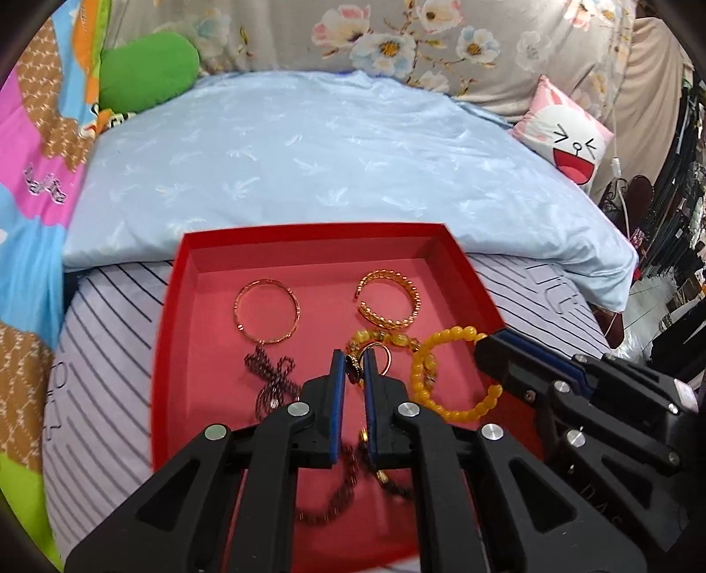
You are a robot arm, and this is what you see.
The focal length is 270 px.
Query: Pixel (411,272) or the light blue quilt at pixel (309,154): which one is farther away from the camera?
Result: light blue quilt at pixel (309,154)
